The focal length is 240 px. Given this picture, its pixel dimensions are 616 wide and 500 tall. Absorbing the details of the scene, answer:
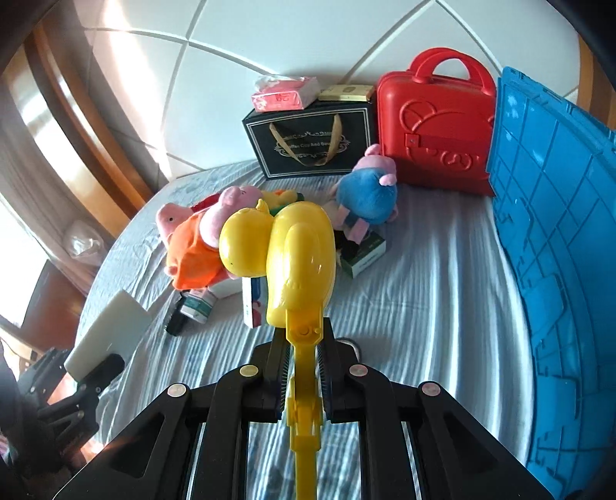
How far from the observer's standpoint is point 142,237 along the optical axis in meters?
0.608

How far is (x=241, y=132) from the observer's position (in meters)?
0.602

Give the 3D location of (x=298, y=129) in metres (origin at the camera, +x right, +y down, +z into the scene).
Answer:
(-0.011, -0.282, 0.443)

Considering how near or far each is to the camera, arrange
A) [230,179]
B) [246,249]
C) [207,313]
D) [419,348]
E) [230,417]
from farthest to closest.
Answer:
1. [230,179]
2. [207,313]
3. [419,348]
4. [246,249]
5. [230,417]

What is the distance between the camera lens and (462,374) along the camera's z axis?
247 mm

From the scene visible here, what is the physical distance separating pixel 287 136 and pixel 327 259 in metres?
0.462

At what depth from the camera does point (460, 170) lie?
0.362 m

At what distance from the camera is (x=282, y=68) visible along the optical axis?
1.407ft

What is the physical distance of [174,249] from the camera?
1.106 feet

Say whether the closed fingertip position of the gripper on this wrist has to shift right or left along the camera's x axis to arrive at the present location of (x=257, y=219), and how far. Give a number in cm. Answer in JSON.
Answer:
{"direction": "left", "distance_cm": 2.2}

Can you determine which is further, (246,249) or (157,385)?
(157,385)

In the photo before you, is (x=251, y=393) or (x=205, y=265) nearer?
(x=251, y=393)

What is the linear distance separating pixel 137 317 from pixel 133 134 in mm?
828

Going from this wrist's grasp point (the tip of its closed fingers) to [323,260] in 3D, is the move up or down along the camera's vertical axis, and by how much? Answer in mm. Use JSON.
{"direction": "up", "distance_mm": 37}

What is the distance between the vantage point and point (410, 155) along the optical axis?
1.251 ft

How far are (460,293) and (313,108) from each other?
426mm

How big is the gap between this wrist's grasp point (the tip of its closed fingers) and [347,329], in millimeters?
222

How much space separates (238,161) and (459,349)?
757mm

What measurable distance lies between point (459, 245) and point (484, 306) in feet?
0.392

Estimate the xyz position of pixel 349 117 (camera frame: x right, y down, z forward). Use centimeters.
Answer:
(9.1, -28.7, 39.8)

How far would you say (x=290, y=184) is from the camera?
1.818ft

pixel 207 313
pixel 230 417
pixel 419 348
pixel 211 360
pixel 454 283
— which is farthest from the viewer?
pixel 207 313

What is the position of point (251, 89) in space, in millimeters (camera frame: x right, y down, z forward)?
(-134, -450, 482)

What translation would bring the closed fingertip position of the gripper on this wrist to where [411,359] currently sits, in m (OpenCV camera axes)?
(0.148, 0.096, 0.154)

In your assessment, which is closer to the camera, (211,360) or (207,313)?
(211,360)

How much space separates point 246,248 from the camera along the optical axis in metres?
0.102

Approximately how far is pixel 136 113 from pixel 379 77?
75.5 cm
